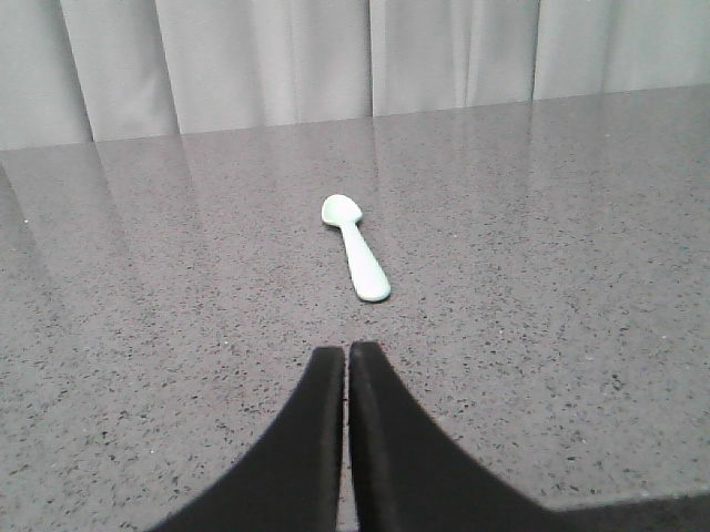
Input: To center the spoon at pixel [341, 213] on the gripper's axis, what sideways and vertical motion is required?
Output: right 0.5 centimetres, then down 7.0 centimetres
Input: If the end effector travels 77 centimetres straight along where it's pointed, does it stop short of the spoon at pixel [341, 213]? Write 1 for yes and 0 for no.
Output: 0
